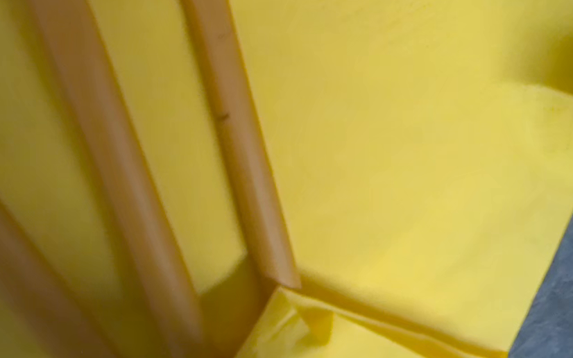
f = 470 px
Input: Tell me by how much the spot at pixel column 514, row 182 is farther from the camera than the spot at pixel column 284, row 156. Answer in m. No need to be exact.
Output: 0.03
